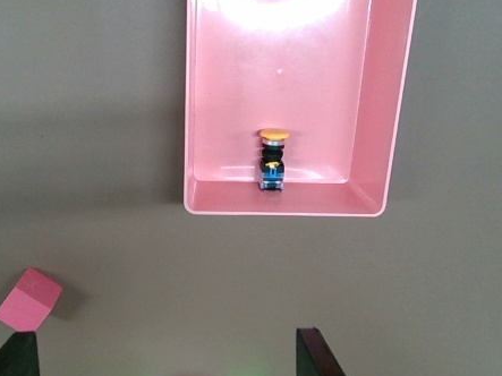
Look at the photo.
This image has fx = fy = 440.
Operator: On screen, must the pink cube near <33, 296> move down or up to reach the toy figurine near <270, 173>?
Robot: up
Operator: To be centred horizontally in the shot, must the pink cube near <33, 296> move to the right or to the left?
Robot: right
Operator: So the gripper opens to 10 cm. Is the pink cube near <33, 296> too wide for it? Write 1 for yes and 0 for no.
Robot: 0
